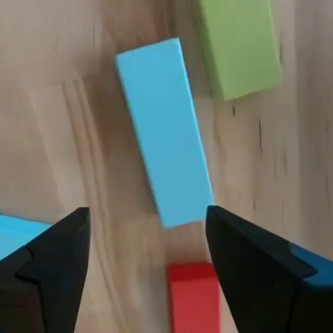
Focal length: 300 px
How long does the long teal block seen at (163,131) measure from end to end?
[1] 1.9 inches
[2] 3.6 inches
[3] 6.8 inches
[2]
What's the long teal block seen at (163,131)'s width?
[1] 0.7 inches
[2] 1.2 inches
[2]
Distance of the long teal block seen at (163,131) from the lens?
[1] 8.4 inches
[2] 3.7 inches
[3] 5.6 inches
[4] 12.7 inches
[3]
